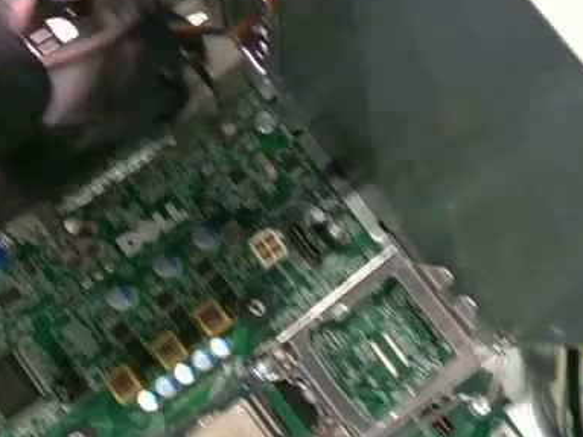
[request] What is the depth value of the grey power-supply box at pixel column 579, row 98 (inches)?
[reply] ~3.7 in
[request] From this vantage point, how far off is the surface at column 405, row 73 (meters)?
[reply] ~0.142 m
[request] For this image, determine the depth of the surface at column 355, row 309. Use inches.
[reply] ~8.7 in
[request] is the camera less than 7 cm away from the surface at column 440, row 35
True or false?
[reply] false
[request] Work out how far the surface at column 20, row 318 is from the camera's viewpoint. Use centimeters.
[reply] ~21.7 cm
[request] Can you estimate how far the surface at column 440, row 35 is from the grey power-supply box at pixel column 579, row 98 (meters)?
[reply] ~0.034 m
